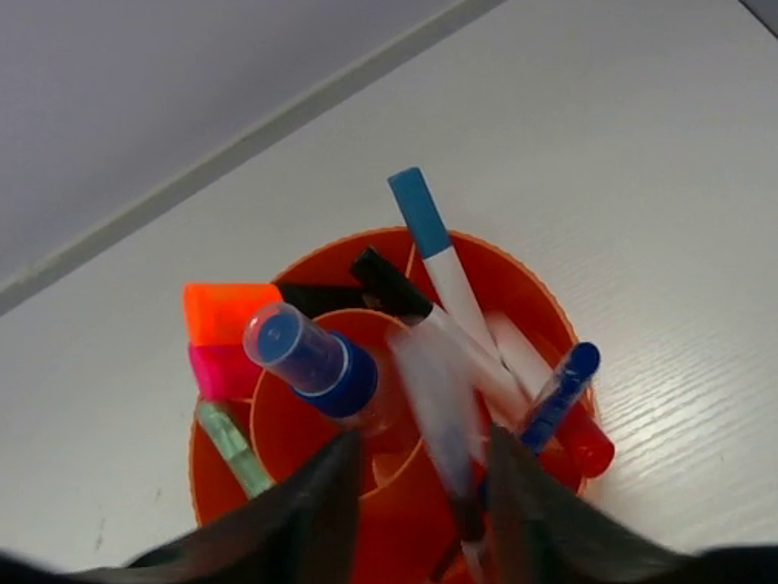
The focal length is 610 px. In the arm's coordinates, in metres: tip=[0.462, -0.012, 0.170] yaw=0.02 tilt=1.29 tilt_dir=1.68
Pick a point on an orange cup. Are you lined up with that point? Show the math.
Orange cup: pixel (405, 521)
Going straight down, the gripper lands at: (458, 469)
Error right in the image ≈ -0.025 m
Error up in the image ≈ -0.010 m
Image right, in the arm's axes = (cos(yaw), sin(yaw)) = (cos(0.02), sin(0.02)) = (1.000, 0.020)
Image up, in the arm's axes = (-sin(yaw), cos(yaw)) = (-0.020, 1.000)
Move = error right × image right + error up × image up = -0.025 × (1.000, 0.020) + (-0.010) × (-0.020, 1.000) = (-0.025, -0.011) m
Goal = tip + move = (0.462, -0.012) + (-0.025, -0.011) = (0.437, -0.023) m
Length of the move = √((-0.025)² + (-0.011)²) = 0.027 m
Lined up (within 0.02 m)? 0.027 ≥ 0.02, so no
